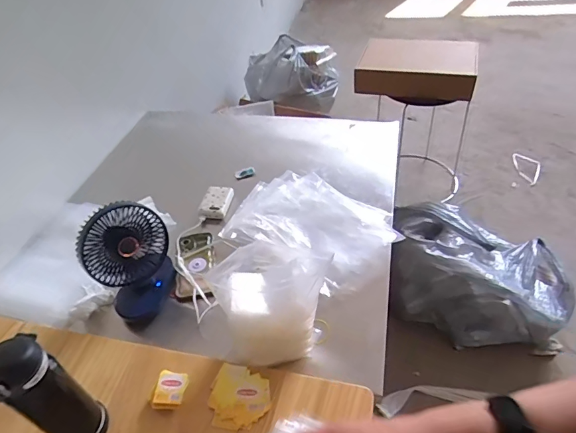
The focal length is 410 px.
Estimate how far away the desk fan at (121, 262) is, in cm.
73.8
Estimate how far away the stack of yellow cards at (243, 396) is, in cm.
60.2
